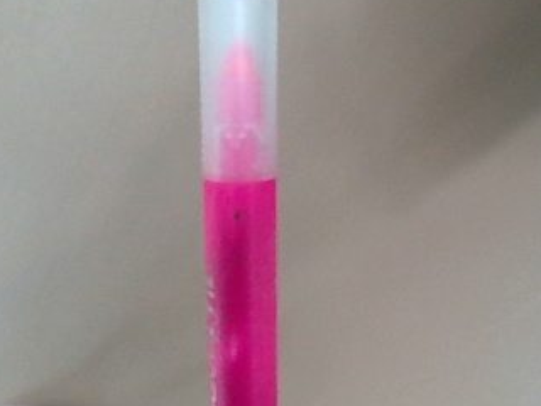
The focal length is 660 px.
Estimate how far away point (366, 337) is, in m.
0.346
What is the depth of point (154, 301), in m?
0.343
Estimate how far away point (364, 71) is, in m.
0.251
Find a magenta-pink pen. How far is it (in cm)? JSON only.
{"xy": [237, 19], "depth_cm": 11.8}
